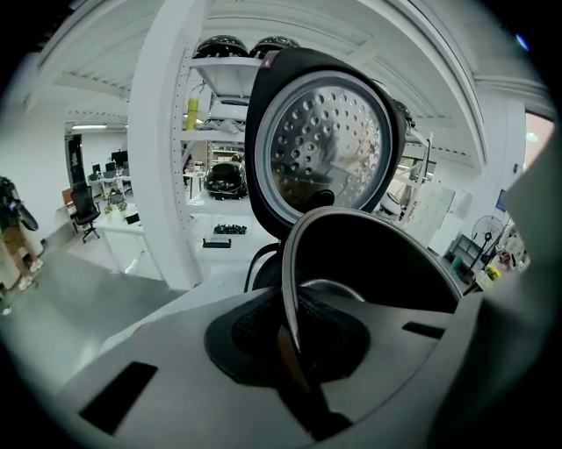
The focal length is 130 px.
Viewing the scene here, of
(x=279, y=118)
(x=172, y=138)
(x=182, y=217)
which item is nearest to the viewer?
(x=279, y=118)

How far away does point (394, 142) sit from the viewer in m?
0.167

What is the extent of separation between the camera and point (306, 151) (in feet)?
0.491

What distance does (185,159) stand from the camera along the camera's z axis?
2.151ft

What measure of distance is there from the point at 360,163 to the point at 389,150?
0.224ft

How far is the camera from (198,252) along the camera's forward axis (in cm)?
90.5

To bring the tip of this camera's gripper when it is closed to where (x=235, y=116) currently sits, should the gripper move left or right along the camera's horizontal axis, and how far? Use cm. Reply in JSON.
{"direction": "left", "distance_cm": 24.4}

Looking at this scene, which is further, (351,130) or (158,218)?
(158,218)

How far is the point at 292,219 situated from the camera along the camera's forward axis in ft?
0.691

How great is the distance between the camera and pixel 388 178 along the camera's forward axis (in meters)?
0.207

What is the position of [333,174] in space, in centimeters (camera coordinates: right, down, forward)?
(8.1, -7.8, 18.9)

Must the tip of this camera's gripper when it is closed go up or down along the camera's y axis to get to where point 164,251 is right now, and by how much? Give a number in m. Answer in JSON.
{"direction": "down", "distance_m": 0.130}

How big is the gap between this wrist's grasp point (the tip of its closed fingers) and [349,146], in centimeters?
19.0

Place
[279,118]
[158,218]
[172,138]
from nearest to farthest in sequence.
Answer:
[279,118], [172,138], [158,218]

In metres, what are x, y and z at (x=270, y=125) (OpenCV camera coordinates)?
(-0.011, -0.110, 0.127)

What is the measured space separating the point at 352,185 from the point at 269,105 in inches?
6.27

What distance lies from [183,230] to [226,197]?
37.5 centimetres

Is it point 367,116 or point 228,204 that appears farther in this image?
point 228,204

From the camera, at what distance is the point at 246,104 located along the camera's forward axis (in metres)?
0.606

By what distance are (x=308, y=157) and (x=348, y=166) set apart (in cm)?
7.8

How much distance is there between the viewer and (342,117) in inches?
5.46

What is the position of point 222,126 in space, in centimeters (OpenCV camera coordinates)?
(-29.3, -49.6, 55.0)

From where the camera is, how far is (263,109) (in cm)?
11.2

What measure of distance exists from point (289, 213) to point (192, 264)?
3.499 ft

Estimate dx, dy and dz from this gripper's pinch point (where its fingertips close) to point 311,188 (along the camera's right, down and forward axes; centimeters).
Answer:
(3.8, -10.9, 8.5)

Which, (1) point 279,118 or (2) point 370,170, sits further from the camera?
(2) point 370,170

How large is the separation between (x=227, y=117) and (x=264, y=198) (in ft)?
2.259
